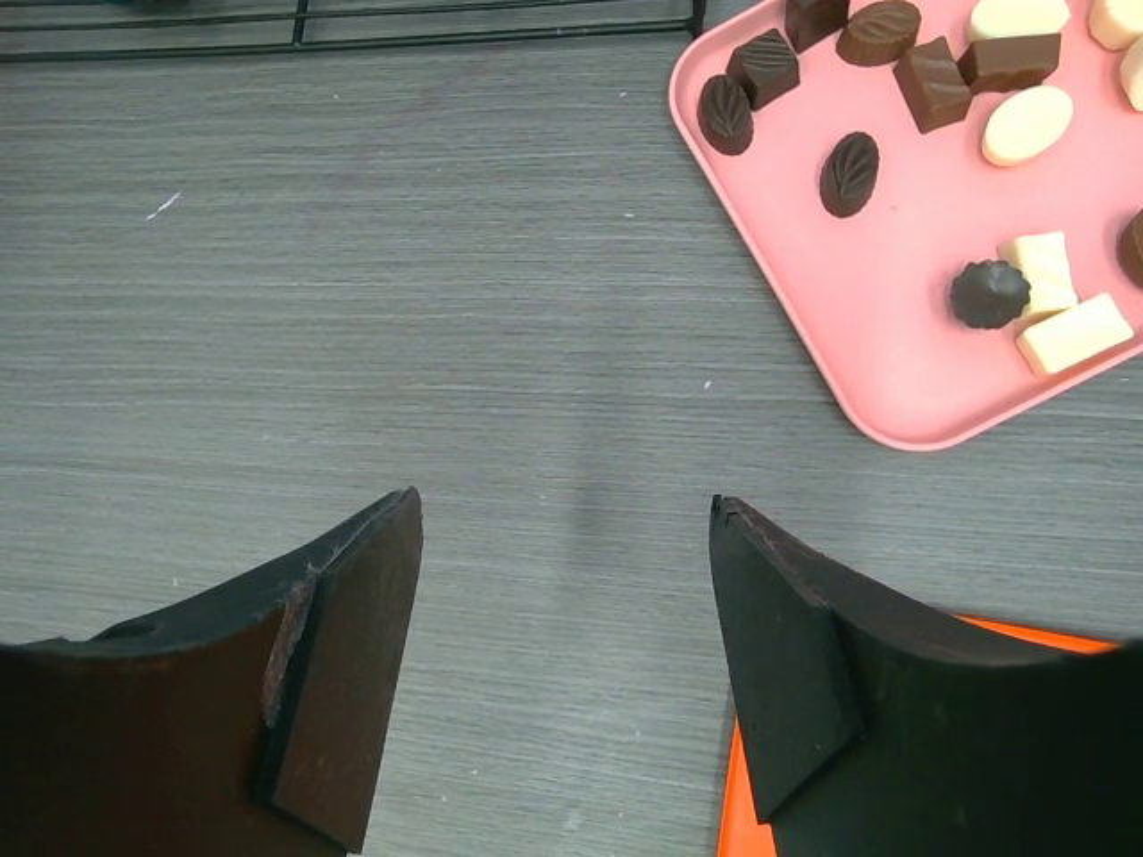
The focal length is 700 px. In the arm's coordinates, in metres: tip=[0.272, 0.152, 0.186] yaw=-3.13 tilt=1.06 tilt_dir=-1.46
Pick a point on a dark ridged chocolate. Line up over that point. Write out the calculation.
Dark ridged chocolate: at (850, 168)
Where the gripper would land: (637, 534)
Error right in the picture: about 0.098 m
Error up in the picture: about 0.158 m
Picture right, in the arm's axes = (cos(yaw), sin(yaw)) = (cos(-3.13), sin(-3.13)) = (-1.000, -0.012)
Picture up, in the arm's axes = (-sin(yaw), cos(yaw)) = (0.012, -1.000)
Move = error right * picture right + error up * picture up = 0.098 * (-1.000, -0.012) + 0.158 * (0.012, -1.000) = (-0.096, -0.159) m
New position = tip + move = (0.272, 0.152) + (-0.096, -0.159) = (0.176, -0.007) m
Distance to move = sqrt((-0.096)^2 + (-0.159)^2) = 0.186 m
Lined up already (within 0.02 m)? 0.186 >= 0.02, so no
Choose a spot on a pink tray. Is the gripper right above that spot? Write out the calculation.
Pink tray: at (922, 382)
Where the gripper would land: (637, 534)
Error right in the picture: about 0.125 m
Error up in the picture: about 0.065 m
Picture right, in the arm's axes = (cos(yaw), sin(yaw)) = (cos(-3.13), sin(-3.13)) = (-1.000, -0.012)
Picture up, in the arm's axes = (-sin(yaw), cos(yaw)) = (0.012, -1.000)
Move = error right * picture right + error up * picture up = 0.125 * (-1.000, -0.012) + 0.065 * (0.012, -1.000) = (-0.124, -0.067) m
New position = tip + move = (0.272, 0.152) + (-0.124, -0.067) = (0.148, 0.085) m
Distance to move = sqrt((-0.124)^2 + (-0.067)^2) = 0.141 m
Lined up (within 0.02 m)? 0.141 >= 0.02, so no
